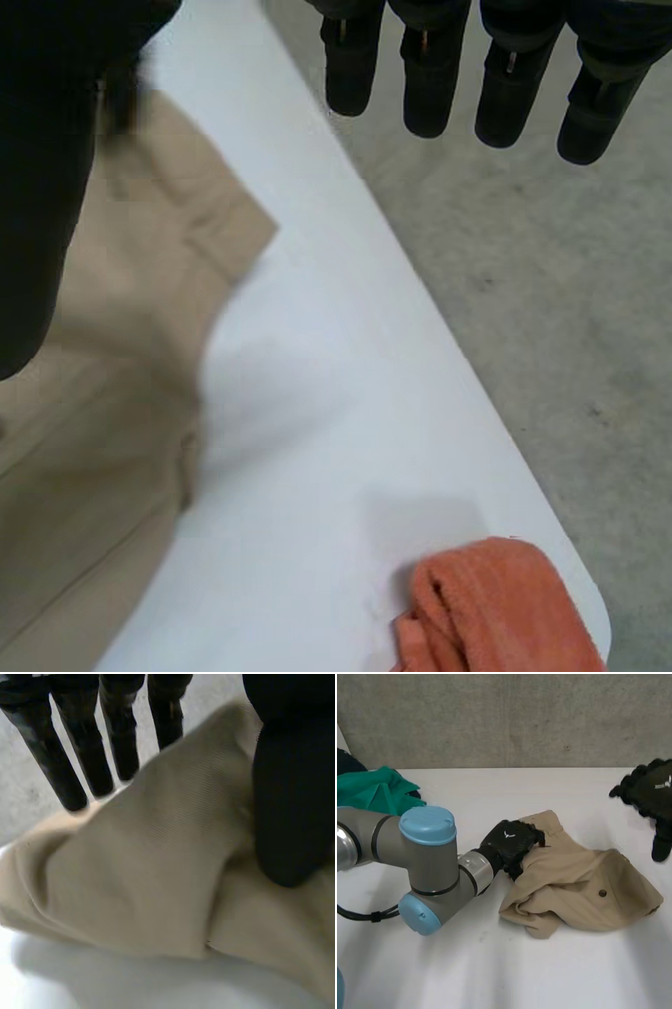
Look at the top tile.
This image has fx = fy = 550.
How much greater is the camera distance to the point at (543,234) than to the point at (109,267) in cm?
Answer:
28.5
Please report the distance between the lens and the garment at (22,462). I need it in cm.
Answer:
27.7
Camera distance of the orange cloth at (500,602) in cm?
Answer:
40.4
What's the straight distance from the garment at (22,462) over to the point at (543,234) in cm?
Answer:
58.9
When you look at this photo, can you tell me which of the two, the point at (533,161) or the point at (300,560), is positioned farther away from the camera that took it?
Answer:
point at (533,161)
